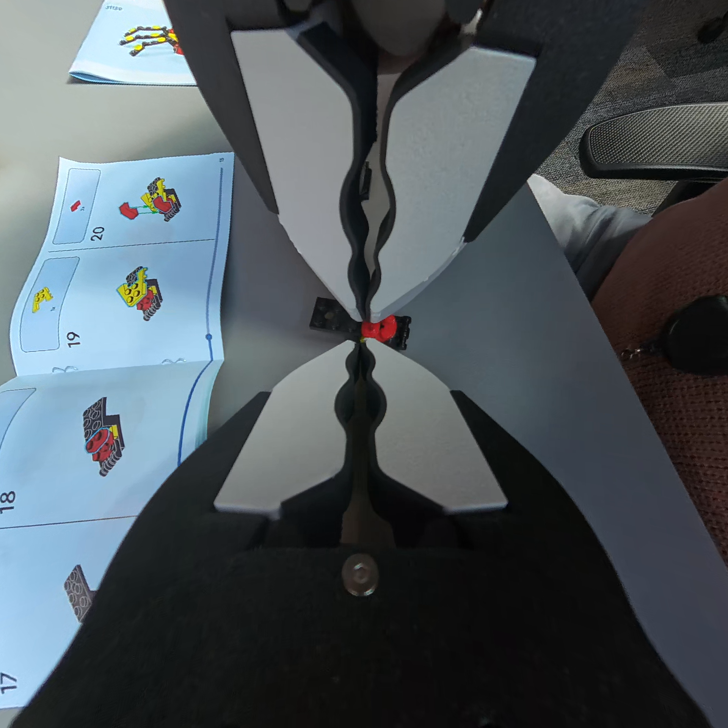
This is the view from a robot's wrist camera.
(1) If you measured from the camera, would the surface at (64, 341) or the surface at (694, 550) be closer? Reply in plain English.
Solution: The surface at (694, 550) is closer to the camera.
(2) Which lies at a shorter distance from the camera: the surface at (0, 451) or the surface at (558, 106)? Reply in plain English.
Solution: Pretty sure it's the surface at (558, 106).
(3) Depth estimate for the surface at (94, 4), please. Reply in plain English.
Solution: Around 22.9 centimetres.
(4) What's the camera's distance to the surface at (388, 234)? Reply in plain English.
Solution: It's roughly 9.3 centimetres from the lens.
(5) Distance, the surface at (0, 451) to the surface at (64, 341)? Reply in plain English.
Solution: Estimated: 5.4 centimetres.
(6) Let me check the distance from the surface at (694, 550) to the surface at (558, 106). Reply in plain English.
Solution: approx 17.1 centimetres
